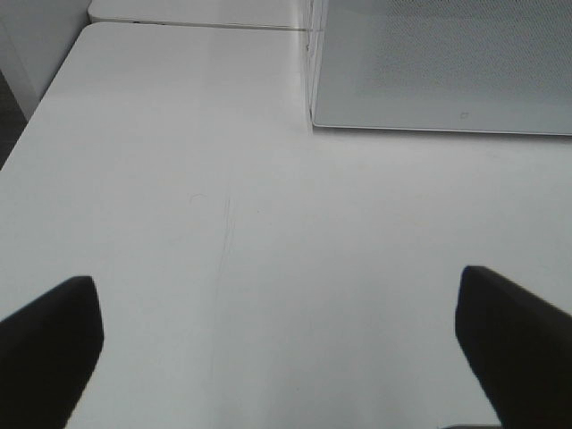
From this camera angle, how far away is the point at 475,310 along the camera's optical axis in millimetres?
113

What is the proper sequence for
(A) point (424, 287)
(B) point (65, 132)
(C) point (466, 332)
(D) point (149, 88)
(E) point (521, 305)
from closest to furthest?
(E) point (521, 305), (C) point (466, 332), (A) point (424, 287), (B) point (65, 132), (D) point (149, 88)

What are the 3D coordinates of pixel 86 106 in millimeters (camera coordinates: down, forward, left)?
(-111, 558, 249)

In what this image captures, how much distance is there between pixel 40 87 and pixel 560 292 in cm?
63.3

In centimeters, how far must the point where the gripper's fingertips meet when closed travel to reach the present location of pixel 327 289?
28.2

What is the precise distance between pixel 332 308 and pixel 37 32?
0.502m

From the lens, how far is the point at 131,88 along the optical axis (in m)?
0.586

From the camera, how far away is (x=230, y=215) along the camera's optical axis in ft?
1.468

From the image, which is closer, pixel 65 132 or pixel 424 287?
pixel 424 287

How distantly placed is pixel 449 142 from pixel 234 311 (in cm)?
32.4

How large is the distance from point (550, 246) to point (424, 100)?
0.194 m

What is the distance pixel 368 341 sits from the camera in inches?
14.32

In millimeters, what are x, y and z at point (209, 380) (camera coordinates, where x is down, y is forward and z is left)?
(142, 340, 57)

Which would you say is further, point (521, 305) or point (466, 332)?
point (466, 332)

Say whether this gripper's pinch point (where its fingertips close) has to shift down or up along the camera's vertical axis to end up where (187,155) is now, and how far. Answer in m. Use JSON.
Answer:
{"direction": "up", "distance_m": 0.076}

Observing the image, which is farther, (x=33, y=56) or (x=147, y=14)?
(x=147, y=14)

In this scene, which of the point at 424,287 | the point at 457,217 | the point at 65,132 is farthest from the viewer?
the point at 65,132

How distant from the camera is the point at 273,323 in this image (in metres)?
0.372

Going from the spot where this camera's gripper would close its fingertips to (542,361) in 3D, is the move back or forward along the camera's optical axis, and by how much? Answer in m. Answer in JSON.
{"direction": "back", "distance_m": 0.033}

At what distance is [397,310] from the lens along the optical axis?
1.258 feet

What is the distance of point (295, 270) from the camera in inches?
16.02

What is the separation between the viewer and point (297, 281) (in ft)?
1.312

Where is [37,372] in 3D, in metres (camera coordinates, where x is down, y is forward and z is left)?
(0.037, 0.092, 0.051)

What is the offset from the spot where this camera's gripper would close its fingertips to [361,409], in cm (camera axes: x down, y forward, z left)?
(12.7, 20.9, -5.7)

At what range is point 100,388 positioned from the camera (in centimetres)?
33.4

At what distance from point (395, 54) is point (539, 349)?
0.392m

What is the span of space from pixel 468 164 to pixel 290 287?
26.0cm
